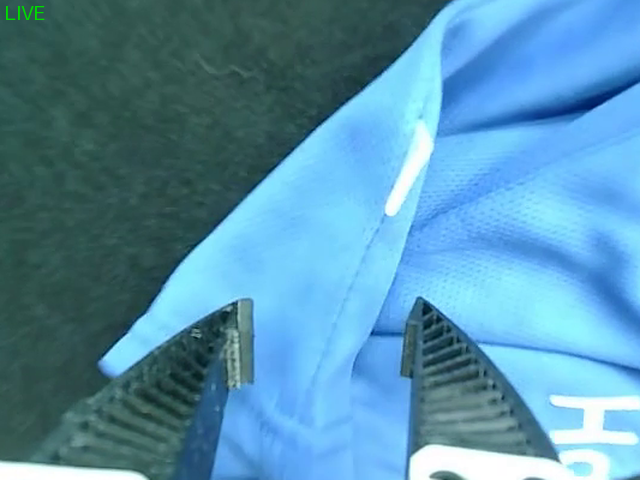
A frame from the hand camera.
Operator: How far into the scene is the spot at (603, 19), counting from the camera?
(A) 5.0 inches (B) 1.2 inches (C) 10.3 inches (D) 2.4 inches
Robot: A
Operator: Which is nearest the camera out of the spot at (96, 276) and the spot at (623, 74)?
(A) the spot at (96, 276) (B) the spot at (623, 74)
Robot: B
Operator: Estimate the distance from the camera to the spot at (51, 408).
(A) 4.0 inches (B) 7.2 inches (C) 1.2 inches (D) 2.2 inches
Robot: B
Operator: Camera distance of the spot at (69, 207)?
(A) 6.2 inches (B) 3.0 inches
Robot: A
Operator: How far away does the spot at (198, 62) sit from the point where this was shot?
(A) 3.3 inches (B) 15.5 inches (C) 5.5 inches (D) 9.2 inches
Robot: C
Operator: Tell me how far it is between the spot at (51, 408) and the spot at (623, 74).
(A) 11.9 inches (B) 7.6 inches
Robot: B
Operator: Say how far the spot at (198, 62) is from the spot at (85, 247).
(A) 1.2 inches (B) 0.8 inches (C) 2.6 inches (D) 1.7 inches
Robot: C
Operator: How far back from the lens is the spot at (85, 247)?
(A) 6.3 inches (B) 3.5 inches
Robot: A
